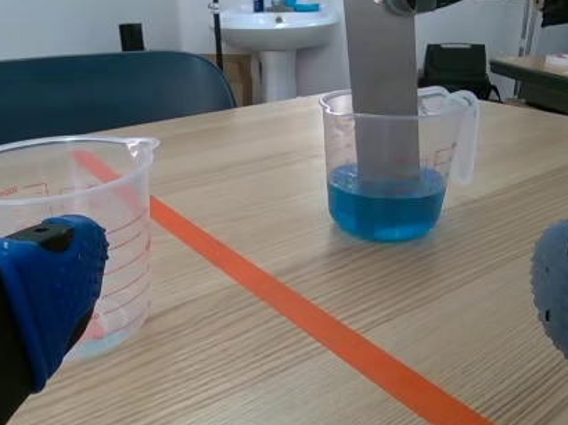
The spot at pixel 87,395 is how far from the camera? ~8.9 in
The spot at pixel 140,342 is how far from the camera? ~10.3 in
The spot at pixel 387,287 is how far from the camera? ~12.2 in
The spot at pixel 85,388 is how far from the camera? ~9.0 in
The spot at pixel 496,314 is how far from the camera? ~11.2 in
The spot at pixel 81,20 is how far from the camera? ~89.6 in
